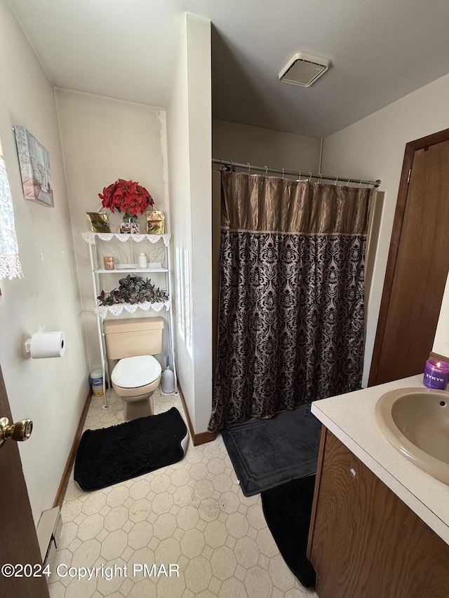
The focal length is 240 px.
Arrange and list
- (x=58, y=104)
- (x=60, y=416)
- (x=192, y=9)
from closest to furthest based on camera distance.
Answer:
1. (x=192, y=9)
2. (x=60, y=416)
3. (x=58, y=104)

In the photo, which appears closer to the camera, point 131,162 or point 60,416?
point 60,416

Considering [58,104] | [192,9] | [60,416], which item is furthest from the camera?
[58,104]

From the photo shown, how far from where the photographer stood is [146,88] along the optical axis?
178 centimetres

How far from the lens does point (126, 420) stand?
1.94m

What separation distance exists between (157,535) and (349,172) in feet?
9.75

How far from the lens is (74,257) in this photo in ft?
6.68

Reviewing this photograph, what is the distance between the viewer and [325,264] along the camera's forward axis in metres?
1.88

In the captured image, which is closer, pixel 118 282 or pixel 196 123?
pixel 196 123

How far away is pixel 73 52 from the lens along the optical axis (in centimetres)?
144

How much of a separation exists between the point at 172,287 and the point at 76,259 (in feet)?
2.74

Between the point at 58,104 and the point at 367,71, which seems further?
the point at 58,104

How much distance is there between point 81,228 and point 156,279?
2.41 ft

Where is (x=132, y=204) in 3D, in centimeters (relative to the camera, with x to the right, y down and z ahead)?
(-74, -76, 193)

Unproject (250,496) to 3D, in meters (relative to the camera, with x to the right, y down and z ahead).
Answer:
(0.15, 1.15, 1.41)

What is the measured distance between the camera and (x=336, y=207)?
1836mm

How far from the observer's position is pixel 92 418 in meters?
1.97

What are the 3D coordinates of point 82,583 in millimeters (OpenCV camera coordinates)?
(-615, 1232, 1044)

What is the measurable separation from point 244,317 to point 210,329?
28cm

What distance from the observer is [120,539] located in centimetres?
120

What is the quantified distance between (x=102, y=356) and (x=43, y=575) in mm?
1488

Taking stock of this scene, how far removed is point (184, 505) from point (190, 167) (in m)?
1.88

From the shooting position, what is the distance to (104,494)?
4.60ft
